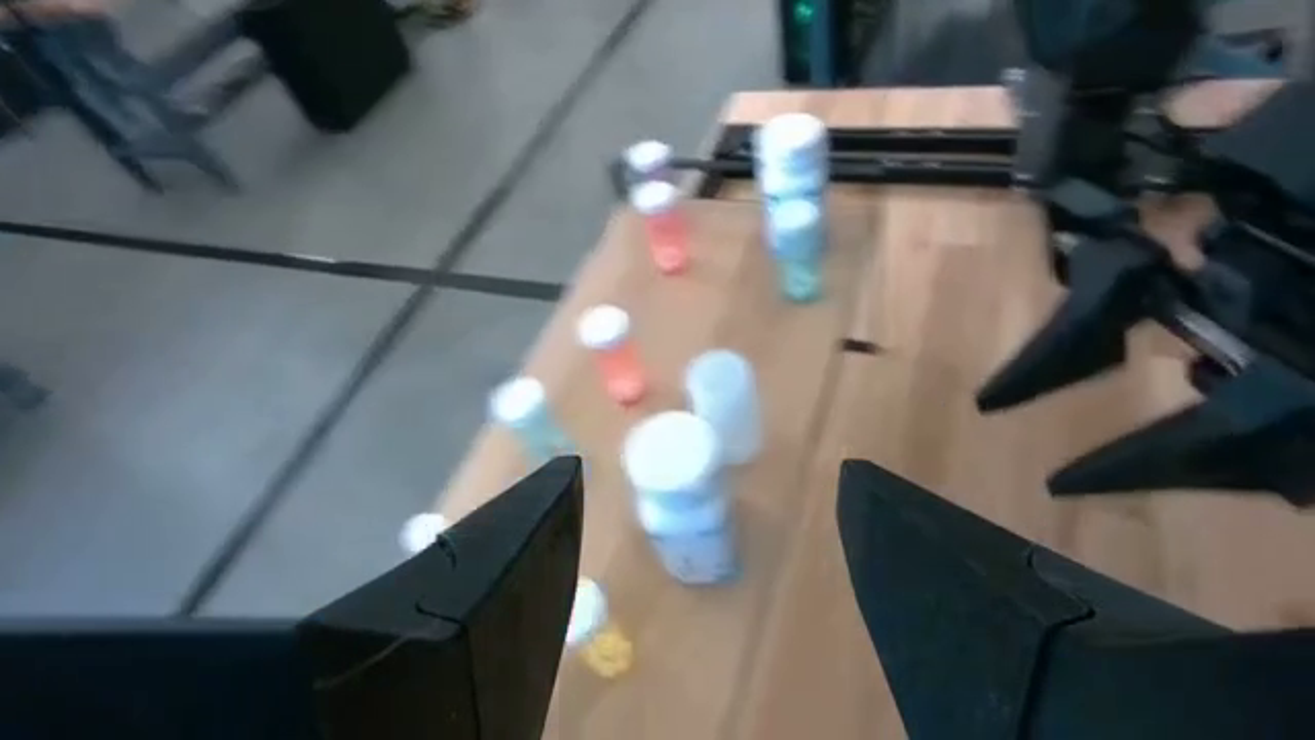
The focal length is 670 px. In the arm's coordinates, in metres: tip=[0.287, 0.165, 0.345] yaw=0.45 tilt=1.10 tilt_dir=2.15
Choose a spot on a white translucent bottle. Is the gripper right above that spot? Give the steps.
White translucent bottle: at (720, 381)
Going straight down, the gripper lands: below the image
Offset right in the image ≈ -0.019 m
Offset up in the image ≈ 0.152 m
Image right, in the arm's axes = (cos(yaw), sin(yaw)) = (cos(0.45), sin(0.45)) = (0.900, 0.435)
Image up, in the arm's axes = (-sin(yaw), cos(yaw)) = (-0.435, 0.900)
Move = offset right * image right + offset up * image up = -0.019 * (0.900, 0.435) + 0.152 * (-0.435, 0.900) = (-0.083, 0.129) m
New position = tip + move = (0.287, 0.165) + (-0.083, 0.129) = (0.204, 0.294) m
Distance to move = sqrt((-0.083)^2 + 0.129^2) = 0.153 m
Lined up (within 0.02 m)? 0.153 >= 0.02, so no
